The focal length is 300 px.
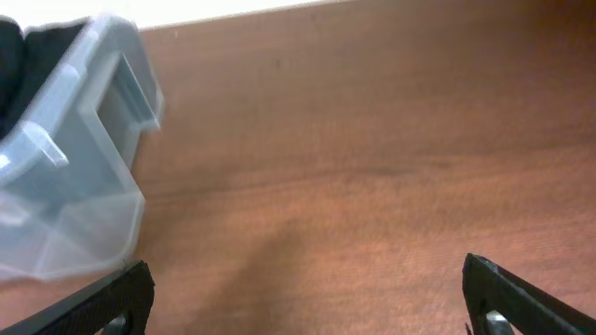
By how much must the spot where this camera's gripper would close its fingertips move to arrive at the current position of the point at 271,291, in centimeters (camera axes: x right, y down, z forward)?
(-1.7, 5.8, 12.9)

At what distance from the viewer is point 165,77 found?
0.431 m

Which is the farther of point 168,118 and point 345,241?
point 168,118

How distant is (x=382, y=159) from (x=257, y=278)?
0.162 metres

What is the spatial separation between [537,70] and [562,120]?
9.5 centimetres

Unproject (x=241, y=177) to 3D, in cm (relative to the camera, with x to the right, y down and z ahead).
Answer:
(-5.3, 1.1, 29.7)

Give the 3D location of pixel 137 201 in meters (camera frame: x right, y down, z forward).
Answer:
(-0.150, 0.034, 0.287)

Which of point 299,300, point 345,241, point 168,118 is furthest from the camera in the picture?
point 168,118

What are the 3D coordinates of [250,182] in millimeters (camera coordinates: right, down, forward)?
(-43, 16, 292)

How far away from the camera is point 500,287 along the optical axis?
0.077m

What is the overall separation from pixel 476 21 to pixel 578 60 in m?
0.146

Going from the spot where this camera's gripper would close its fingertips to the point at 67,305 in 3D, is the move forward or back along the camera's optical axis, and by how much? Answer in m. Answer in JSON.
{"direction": "back", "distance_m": 0.030}

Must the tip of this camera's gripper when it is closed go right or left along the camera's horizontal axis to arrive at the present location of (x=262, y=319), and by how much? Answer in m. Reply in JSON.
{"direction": "left", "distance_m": 0.023}

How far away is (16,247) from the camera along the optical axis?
21.3 centimetres

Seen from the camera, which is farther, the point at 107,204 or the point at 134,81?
the point at 134,81

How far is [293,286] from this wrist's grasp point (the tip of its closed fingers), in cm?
14.1

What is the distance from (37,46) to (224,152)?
0.192 m

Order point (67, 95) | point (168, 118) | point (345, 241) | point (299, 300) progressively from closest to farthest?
point (67, 95) < point (299, 300) < point (345, 241) < point (168, 118)

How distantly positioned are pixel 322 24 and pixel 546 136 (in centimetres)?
35.1

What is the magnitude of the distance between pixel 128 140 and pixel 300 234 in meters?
0.221

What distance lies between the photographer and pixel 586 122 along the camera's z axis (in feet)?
1.008

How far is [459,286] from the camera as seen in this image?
21.5 centimetres

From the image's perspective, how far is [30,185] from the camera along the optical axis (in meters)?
0.185

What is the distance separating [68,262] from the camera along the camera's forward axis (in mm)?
244

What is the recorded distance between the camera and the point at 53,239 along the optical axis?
0.233m

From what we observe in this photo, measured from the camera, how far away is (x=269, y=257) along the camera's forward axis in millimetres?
241

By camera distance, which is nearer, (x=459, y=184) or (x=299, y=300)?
(x=299, y=300)
